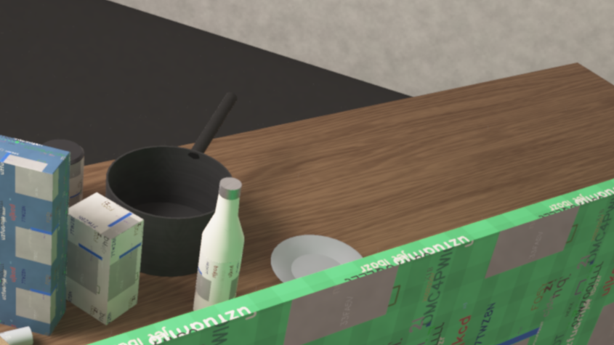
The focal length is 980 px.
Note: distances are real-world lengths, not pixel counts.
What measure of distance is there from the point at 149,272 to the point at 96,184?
0.253m

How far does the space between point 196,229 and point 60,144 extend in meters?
0.282

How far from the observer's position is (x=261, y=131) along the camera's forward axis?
1929 millimetres

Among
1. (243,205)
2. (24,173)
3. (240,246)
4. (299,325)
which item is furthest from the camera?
(243,205)

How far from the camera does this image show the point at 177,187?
1.662m

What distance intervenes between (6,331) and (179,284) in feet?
0.909

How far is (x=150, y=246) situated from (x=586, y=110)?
46.02 inches

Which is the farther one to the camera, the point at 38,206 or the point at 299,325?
the point at 38,206

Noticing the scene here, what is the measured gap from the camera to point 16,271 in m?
1.326

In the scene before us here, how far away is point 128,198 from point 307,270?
32.3 centimetres

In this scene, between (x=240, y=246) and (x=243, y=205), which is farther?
(x=243, y=205)

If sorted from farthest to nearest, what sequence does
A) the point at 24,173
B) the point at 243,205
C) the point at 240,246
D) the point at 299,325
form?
the point at 243,205 > the point at 240,246 > the point at 24,173 > the point at 299,325

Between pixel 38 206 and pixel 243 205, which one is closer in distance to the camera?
pixel 38 206

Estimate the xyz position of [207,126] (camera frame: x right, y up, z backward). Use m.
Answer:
(-0.169, 0.078, -1.670)

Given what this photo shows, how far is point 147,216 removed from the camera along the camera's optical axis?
145.8cm

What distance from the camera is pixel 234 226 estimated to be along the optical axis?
137.6 cm

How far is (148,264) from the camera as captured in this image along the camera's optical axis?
59.46 inches

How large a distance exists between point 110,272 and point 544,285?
2.034 feet

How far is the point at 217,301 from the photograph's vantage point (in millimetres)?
1430

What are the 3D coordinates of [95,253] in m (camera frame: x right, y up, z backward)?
(-0.292, -0.113, -1.362)

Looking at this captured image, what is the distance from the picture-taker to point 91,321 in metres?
1.417

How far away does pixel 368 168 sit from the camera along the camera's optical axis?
1876 millimetres

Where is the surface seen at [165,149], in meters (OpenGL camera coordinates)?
(-0.233, 0.038, -1.620)
